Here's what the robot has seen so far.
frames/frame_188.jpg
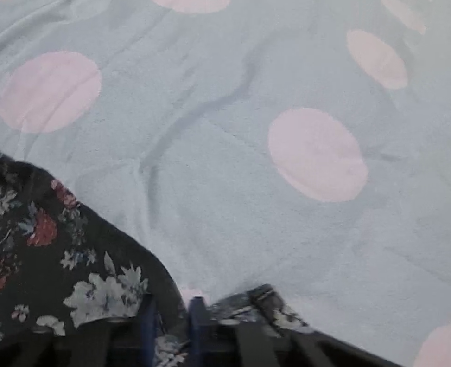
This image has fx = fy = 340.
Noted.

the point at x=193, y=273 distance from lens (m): 0.17
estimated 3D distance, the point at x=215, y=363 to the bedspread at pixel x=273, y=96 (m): 0.19
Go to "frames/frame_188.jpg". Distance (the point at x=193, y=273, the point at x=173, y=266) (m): 0.01
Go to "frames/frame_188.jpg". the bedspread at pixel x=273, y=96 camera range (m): 0.23
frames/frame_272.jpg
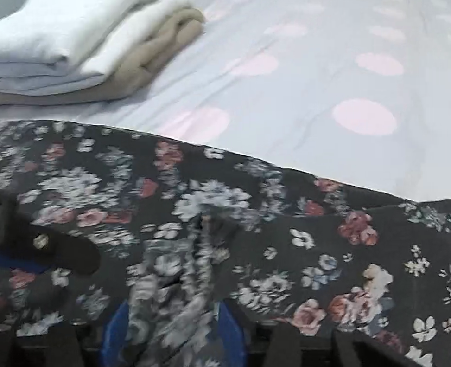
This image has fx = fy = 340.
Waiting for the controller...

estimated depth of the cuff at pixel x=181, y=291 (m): 0.22
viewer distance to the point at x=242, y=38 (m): 0.53
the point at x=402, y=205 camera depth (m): 0.24
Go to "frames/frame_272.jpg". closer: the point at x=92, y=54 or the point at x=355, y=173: point at x=355, y=173
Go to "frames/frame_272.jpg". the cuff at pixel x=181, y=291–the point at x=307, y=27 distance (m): 0.49
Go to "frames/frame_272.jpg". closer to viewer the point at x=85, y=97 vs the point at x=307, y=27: point at x=85, y=97
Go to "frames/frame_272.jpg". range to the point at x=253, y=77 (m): 0.43
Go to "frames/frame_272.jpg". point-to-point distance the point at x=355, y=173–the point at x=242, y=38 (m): 0.33
